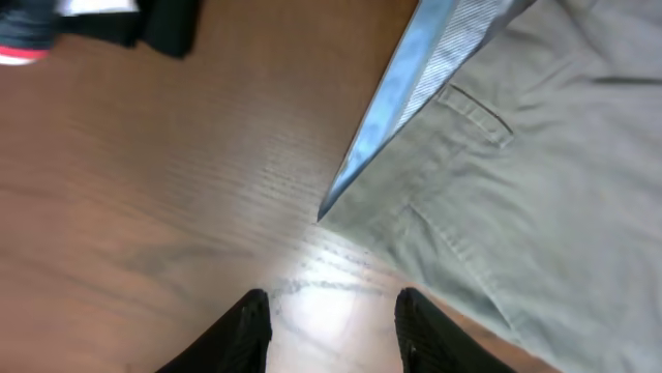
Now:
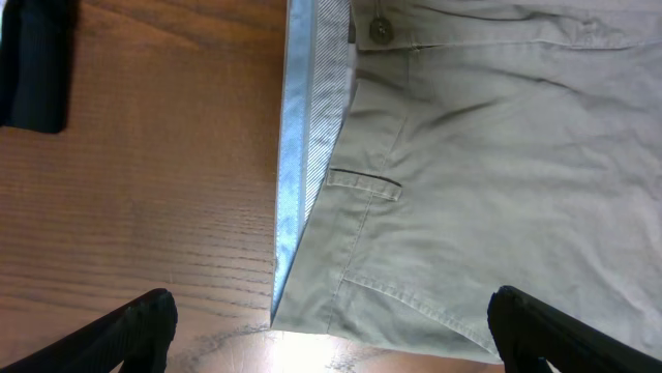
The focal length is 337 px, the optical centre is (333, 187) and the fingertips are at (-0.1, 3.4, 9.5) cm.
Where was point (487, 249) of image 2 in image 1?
[564, 235]
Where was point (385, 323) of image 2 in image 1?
[427, 262]
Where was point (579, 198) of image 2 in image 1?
out of view
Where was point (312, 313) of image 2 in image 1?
[364, 223]
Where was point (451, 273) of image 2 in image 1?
[515, 243]
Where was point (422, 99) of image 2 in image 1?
[595, 49]
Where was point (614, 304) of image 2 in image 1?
out of view
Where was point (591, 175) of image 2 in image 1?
out of view
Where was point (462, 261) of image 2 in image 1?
[532, 237]
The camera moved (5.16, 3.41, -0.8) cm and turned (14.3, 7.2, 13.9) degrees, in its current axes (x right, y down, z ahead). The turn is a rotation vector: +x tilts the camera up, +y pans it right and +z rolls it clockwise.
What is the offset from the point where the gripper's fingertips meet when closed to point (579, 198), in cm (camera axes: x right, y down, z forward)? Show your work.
In image 1: out of view, so can't triangulate
Depth by eye: about 23.2 cm
Right of the camera: about 17.2 cm
Down from the camera: about 0.8 cm
Offset = (right, down, depth) - fingertips = (17.2, 0.8, 23.2) - (-0.1, 3.4, 9.5) = (17.3, -2.6, 13.7) cm
Between the fingers? no
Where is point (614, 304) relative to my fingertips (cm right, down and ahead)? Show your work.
In image 1: out of view, so can't triangulate
Depth by eye: about 24.2 cm
Right of the camera: about 20.5 cm
Down from the camera: about 8.5 cm
Offset = (right, down, depth) - fingertips = (20.5, 8.5, 24.2) - (-0.1, 3.4, 9.5) = (20.6, 5.1, 14.7) cm
Between the fingers? no
